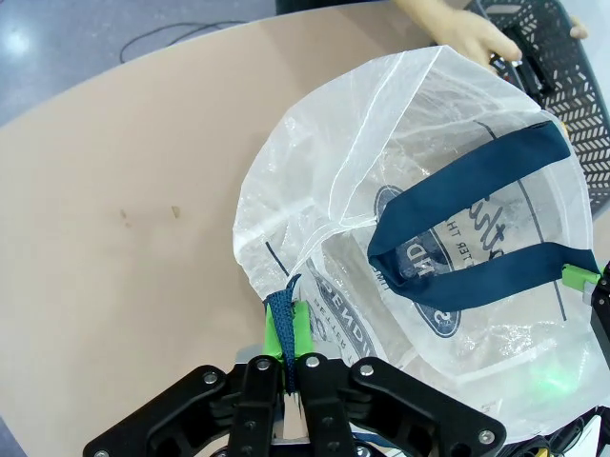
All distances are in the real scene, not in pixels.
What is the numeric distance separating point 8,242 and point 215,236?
0.864ft

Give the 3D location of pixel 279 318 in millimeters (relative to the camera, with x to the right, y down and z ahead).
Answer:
(-10, 32, 128)

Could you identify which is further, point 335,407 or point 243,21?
point 243,21

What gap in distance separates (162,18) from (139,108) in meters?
1.161

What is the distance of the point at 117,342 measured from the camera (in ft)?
1.096

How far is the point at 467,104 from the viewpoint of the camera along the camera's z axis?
0.616 feet

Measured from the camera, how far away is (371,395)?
0.308 feet

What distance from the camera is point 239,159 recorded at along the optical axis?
36.4 cm

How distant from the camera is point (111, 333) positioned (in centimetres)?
33.3

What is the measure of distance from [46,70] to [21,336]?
1.319 metres

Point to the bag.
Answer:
(315, 161)

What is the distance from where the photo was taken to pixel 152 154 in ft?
1.126

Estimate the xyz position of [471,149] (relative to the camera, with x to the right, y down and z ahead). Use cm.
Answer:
(11.6, -5.8, 21.7)

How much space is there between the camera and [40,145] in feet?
1.018

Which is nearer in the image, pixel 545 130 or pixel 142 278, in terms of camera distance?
pixel 545 130

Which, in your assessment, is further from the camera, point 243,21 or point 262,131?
point 243,21

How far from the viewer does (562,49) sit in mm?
350
